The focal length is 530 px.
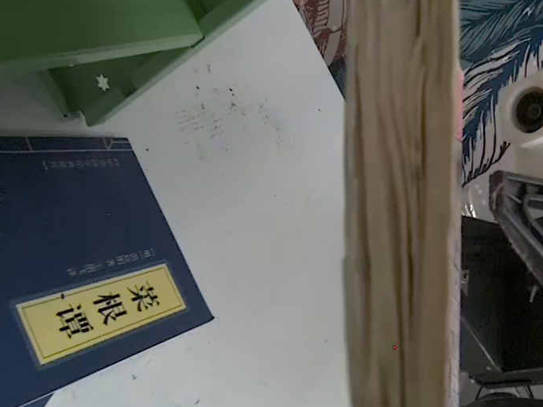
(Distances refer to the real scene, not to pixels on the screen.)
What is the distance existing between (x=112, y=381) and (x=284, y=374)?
0.140m

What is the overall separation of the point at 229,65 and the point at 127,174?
0.176 m

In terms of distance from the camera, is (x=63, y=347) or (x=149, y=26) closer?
(x=149, y=26)

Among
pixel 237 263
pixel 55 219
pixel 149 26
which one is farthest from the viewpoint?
pixel 237 263

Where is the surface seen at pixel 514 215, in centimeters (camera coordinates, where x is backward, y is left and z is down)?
(-16.1, -7.9, 0.4)

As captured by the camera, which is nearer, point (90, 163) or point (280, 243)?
point (90, 163)

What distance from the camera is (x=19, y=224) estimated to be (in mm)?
315

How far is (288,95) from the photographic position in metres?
0.565

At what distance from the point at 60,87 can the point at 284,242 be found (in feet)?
0.665

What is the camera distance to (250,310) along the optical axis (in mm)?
429

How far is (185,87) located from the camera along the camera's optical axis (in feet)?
1.518

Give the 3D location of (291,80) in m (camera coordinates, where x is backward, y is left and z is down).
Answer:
(-0.580, -0.027, -0.120)

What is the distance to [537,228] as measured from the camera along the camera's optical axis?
0.529ft

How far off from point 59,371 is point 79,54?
5.68 inches

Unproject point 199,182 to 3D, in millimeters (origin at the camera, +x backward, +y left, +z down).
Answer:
(-437, 49, -14)

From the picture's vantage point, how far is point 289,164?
1.734ft

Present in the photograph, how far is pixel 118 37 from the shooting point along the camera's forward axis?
0.848 feet

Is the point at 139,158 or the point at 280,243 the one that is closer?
the point at 139,158

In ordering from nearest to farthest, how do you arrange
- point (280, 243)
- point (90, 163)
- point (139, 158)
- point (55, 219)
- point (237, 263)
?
1. point (55, 219)
2. point (90, 163)
3. point (139, 158)
4. point (237, 263)
5. point (280, 243)

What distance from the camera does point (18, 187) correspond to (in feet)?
1.062

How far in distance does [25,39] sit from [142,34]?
5.6 centimetres

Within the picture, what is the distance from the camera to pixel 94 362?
305 mm

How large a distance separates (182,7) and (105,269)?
0.143m
